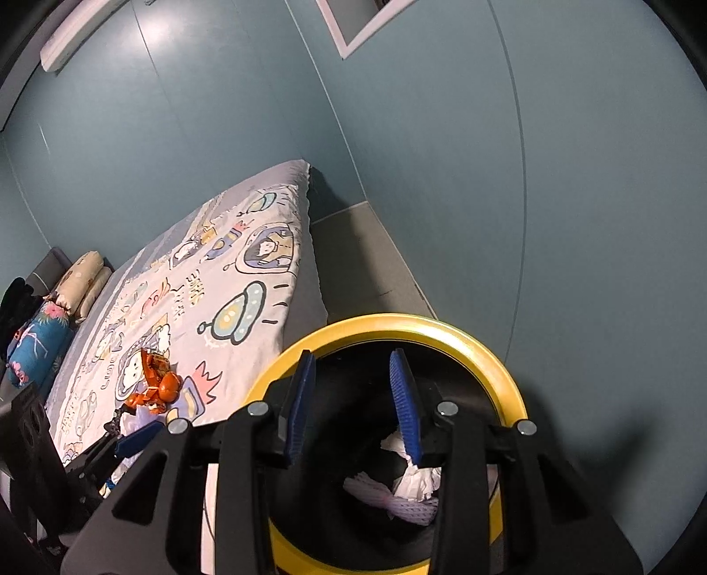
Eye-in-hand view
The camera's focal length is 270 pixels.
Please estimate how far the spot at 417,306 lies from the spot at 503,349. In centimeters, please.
Measured in 3D, the distance from the spot at 417,306 to the spot at 503,349 is 58.3 centimeters.
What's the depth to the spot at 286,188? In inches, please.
The distance between the lens and the spot at 286,188 is 40.2 inches.
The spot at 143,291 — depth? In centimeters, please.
The distance between the lens and the spot at 143,291 is 86.1 centimeters.
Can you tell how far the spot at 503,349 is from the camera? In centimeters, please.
From the lens, the spot at 503,349 is about 40.4 centimeters away.
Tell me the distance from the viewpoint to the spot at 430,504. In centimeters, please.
The spot at 430,504 appears at a camera distance of 27.3 centimeters.
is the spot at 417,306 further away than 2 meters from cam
no
